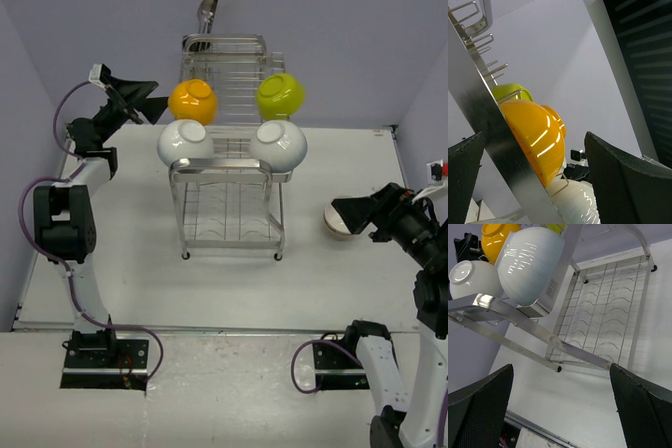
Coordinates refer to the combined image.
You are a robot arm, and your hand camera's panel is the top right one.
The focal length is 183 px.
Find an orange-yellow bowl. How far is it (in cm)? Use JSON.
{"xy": [535, 137], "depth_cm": 18.2}
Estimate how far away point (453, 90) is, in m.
0.157
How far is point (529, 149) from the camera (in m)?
0.179
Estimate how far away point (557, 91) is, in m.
0.945
